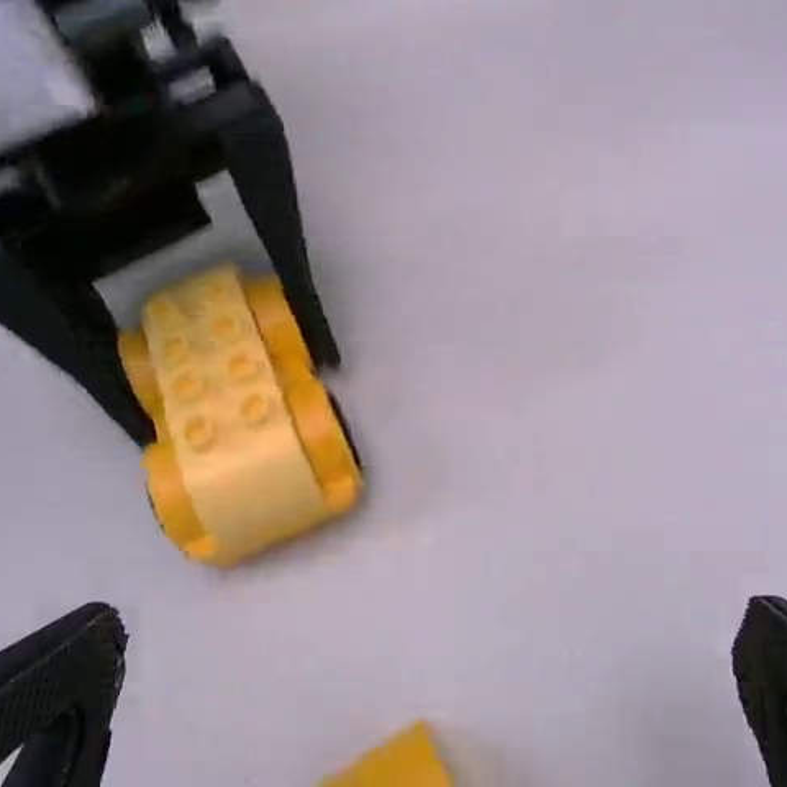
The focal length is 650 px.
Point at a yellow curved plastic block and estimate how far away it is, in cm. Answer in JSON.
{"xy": [251, 466], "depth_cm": 16.9}
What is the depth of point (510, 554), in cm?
18.7
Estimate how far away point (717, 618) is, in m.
0.17
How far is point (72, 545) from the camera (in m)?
0.20
